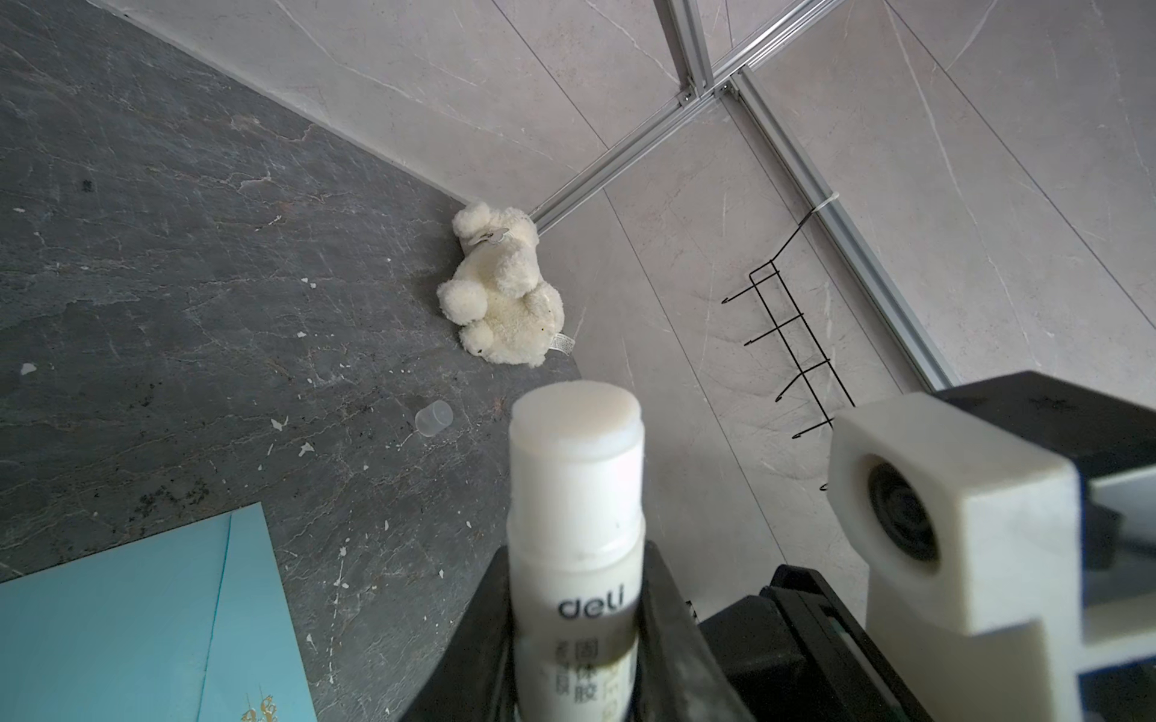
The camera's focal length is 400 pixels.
- Suppose the robot spins its wrist half a turn around the camera's viewing axis. Would the plush toy then appear right or left of the envelope?
- Left.
- If the envelope and the plush toy traded places, would the plush toy end up to the right or left of the envelope?
- Left.
